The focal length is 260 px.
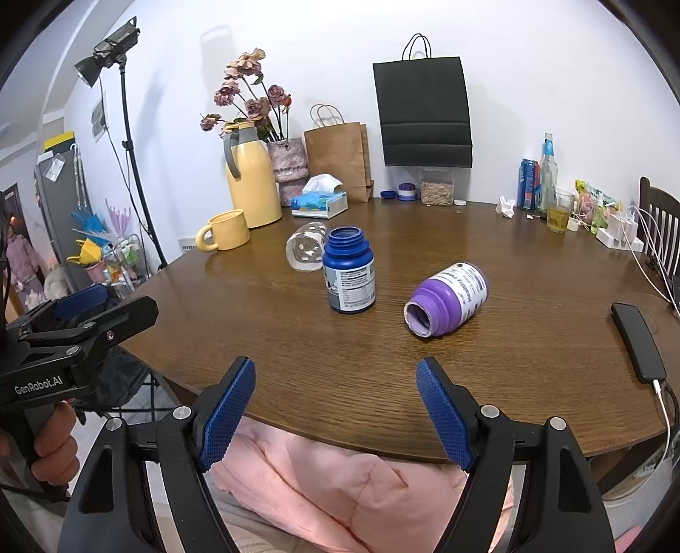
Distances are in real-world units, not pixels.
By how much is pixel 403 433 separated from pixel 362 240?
20.9 centimetres

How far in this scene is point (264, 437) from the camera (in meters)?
0.253

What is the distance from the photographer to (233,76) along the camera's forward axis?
0.547 m

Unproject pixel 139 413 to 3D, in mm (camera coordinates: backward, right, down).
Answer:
(-795, -852, 540)

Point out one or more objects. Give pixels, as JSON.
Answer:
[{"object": "black phone", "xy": [638, 340]}]

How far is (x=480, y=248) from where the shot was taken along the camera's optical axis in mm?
445

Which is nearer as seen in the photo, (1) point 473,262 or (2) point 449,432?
(2) point 449,432

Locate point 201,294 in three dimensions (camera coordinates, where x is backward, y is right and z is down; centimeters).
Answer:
(-42.2, -24.0, 1.1)

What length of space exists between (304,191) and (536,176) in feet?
2.381

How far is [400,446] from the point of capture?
0.582 feet

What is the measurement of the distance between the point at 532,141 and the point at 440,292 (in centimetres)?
74.5

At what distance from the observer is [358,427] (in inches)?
7.82

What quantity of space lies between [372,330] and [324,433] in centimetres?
13.6

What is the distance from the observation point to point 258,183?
650 mm

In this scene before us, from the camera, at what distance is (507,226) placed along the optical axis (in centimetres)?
53.3

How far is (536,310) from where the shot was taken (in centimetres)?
27.8

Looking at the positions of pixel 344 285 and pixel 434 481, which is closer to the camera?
pixel 434 481

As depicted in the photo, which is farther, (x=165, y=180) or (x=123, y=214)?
(x=123, y=214)
